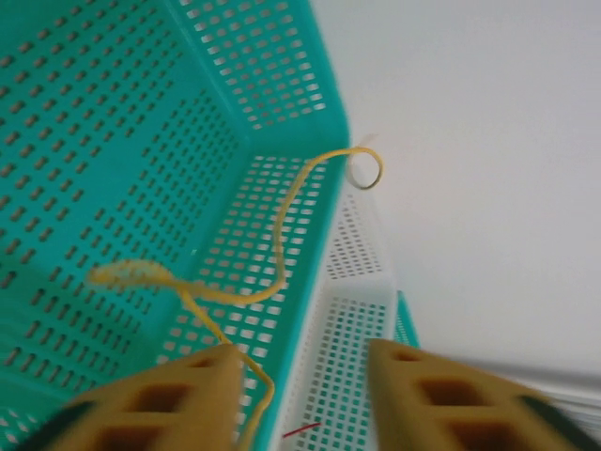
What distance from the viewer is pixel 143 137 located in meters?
0.269

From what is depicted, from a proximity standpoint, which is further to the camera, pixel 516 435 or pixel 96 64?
pixel 96 64

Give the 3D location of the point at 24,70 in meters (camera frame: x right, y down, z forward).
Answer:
(-0.150, -0.084, 0.200)

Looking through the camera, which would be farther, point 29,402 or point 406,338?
point 406,338

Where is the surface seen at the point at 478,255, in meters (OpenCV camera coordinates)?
(0.287, 0.050, 0.575)

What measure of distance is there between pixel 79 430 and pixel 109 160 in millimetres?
222

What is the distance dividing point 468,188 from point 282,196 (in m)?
0.280

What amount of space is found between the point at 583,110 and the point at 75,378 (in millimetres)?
498

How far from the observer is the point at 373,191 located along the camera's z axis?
534 mm

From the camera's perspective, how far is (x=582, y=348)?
2.305ft

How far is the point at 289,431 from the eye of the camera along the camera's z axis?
44.6 cm

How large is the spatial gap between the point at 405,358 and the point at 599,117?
430 millimetres

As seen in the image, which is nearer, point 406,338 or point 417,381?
point 417,381

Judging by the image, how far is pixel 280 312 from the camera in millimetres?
267

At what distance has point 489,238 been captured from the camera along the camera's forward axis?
1.769 ft

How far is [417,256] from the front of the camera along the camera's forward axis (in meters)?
0.618

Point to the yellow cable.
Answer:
[276,235]

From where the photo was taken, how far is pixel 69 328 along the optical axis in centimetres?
21.8
